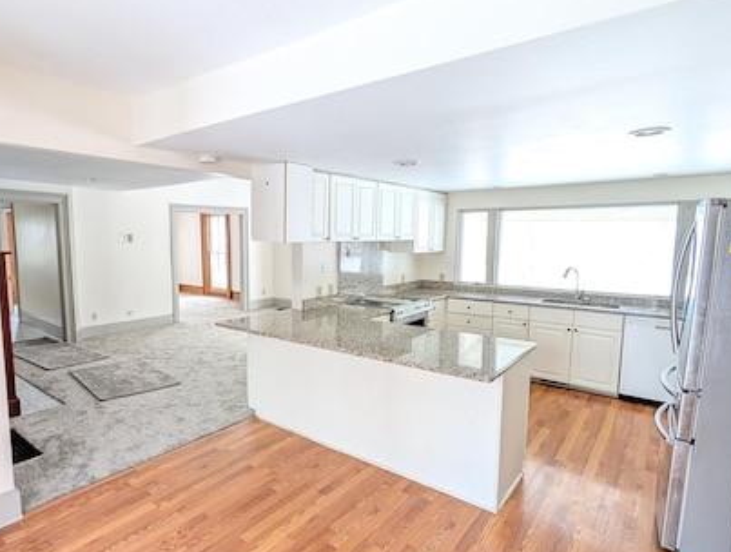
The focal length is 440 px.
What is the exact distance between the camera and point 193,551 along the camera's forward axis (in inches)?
81.4

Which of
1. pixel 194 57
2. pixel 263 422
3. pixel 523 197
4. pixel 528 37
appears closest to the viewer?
pixel 528 37

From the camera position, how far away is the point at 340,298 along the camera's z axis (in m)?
4.94

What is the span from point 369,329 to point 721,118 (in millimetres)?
2322

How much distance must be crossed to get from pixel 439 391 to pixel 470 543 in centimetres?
80

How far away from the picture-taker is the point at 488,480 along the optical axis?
8.44 feet

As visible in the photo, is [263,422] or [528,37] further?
[263,422]

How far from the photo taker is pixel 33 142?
2.16 m

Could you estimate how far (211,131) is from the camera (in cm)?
240

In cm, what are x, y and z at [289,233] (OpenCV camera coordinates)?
(-66, -35, 355)

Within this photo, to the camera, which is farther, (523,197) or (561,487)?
(523,197)

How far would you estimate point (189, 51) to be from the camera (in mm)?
1936

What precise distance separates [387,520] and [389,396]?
74 centimetres

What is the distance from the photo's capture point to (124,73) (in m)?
2.18

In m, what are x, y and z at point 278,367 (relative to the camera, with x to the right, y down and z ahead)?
(-0.73, 0.73, 3.44)

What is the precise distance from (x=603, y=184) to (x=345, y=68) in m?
4.08

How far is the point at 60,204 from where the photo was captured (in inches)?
217

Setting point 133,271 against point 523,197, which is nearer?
point 523,197

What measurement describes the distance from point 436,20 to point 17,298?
28.3ft

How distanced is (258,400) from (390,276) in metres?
2.62

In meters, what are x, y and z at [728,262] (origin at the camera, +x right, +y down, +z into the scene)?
(1.57, -0.06, 2.14)

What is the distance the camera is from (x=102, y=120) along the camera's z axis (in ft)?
8.04

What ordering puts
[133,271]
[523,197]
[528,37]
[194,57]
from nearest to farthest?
[528,37], [194,57], [523,197], [133,271]
